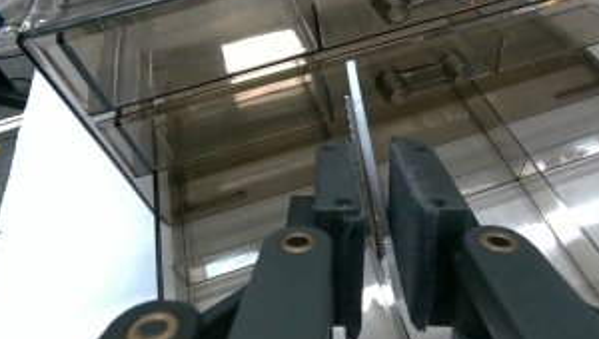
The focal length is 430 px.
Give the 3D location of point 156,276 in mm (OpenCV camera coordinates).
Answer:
(-59, 44, 190)

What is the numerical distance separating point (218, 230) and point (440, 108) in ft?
0.41

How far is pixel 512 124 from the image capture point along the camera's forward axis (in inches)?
8.01

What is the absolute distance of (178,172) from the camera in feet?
0.70

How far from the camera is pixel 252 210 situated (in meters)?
0.20

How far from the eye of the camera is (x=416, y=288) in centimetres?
7.9

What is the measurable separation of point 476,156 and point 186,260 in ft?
0.45

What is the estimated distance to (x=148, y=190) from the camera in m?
0.18

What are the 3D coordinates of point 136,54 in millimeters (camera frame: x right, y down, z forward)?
(-50, -36, 136)

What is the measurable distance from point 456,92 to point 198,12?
143 millimetres

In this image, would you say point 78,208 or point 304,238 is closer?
point 304,238

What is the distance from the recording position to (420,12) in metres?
0.14

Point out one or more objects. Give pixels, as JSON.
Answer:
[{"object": "thin clear divider panel", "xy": [358, 144]}]

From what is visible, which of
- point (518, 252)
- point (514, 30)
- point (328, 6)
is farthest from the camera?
point (514, 30)

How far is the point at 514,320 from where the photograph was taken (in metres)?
0.05

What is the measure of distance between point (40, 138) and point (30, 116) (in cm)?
2.4

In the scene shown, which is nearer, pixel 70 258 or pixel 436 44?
pixel 436 44

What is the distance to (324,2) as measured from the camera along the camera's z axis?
134mm
